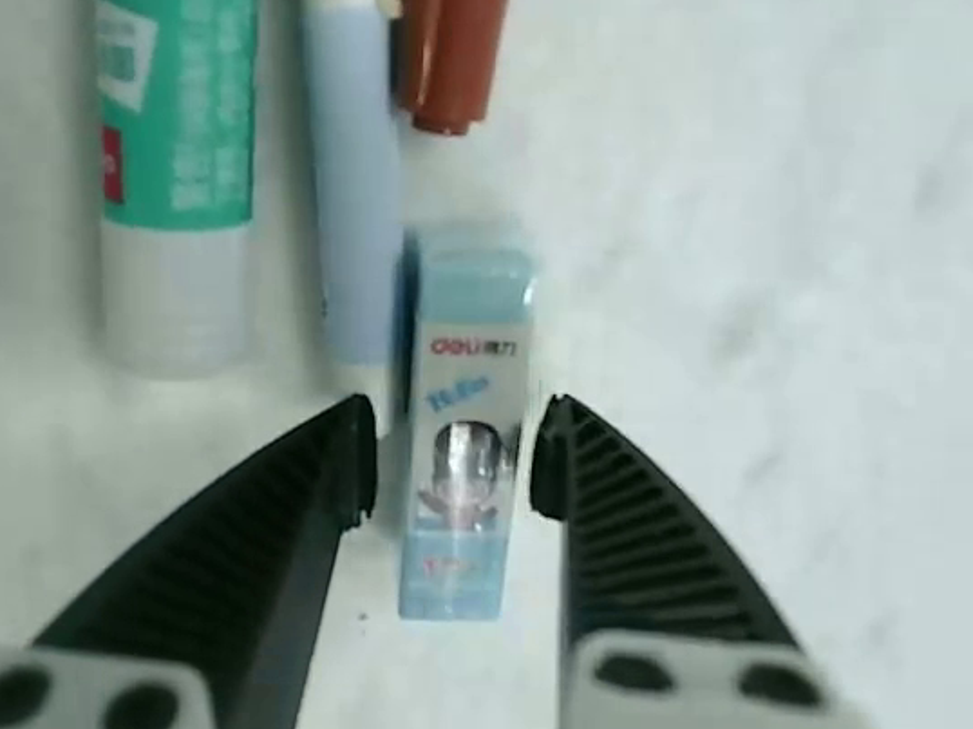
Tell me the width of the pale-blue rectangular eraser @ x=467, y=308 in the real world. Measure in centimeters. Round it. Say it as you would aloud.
Two centimetres
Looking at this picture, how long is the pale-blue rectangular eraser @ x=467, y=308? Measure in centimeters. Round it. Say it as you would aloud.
Eight centimetres
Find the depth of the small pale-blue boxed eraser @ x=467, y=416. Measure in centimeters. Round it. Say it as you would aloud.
Fourteen centimetres
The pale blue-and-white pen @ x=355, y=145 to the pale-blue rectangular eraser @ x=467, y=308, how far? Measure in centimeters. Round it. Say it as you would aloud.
Three centimetres
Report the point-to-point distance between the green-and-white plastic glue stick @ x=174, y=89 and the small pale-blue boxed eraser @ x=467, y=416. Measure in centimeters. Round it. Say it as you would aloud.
Seven centimetres
